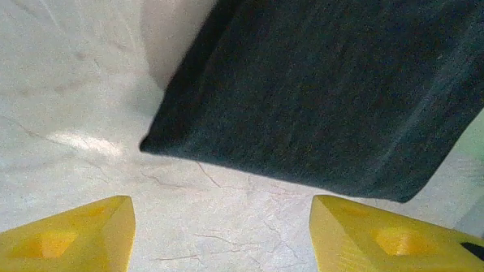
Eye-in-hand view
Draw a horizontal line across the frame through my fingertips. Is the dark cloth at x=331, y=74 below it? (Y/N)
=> N.
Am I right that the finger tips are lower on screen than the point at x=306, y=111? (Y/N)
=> Y.
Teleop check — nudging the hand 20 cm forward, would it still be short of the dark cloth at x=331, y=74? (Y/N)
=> N
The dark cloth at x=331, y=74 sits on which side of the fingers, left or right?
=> For the dark cloth at x=331, y=74, it's right.
